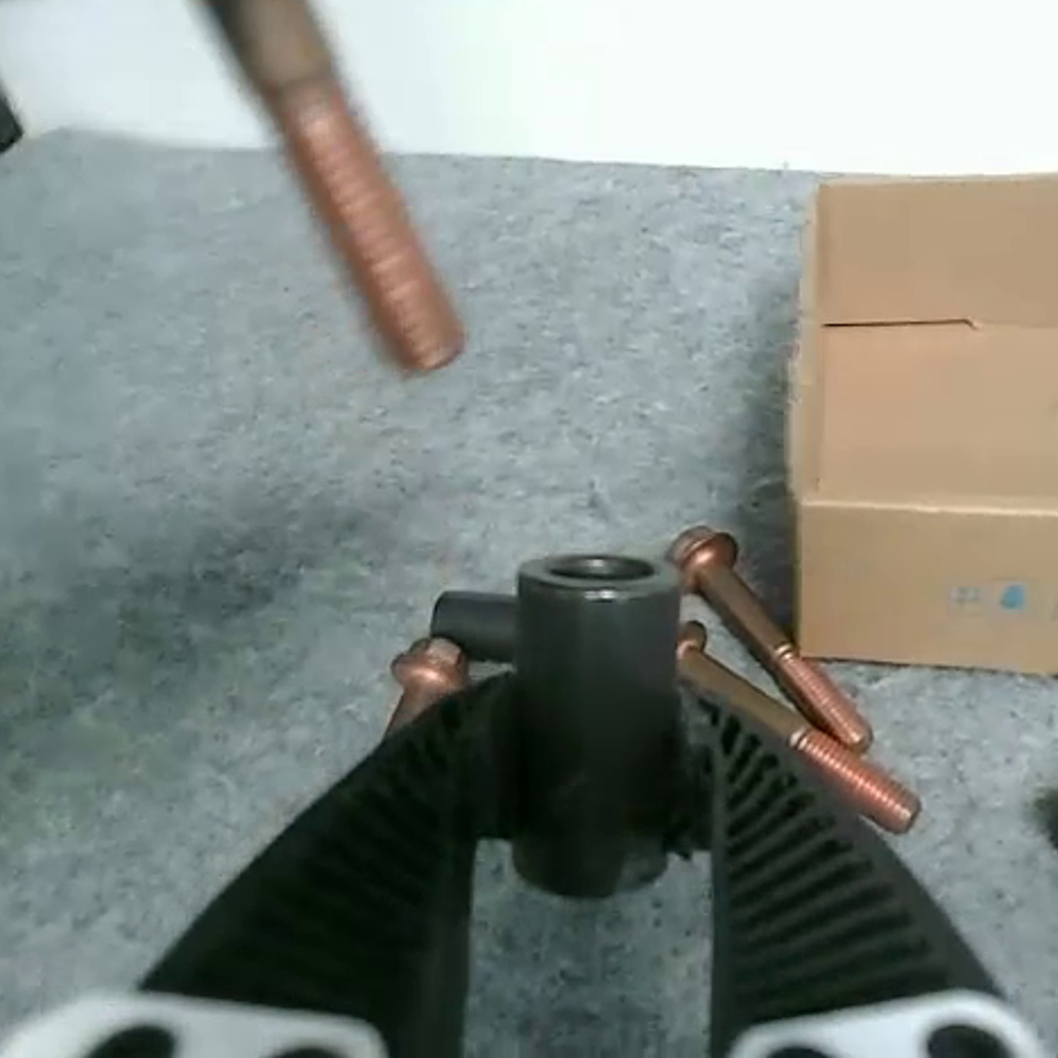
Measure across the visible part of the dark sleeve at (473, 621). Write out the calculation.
True size ≈ 1.7 cm
Endpoints: (473, 592), (473, 658)
Apparent size = 658 - 592 = 66 px
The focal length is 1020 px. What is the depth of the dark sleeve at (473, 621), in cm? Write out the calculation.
Depth = focal length · true size / apparent size = 1020 · 1.7 / 66 = 26.3 cm
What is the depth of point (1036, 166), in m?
0.42
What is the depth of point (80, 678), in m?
0.29
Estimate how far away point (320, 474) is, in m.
0.34
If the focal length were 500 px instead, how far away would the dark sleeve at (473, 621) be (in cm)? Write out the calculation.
Depth = focal length · true size / apparent size = 500 · 1.7 / 66 = 12.9 cm
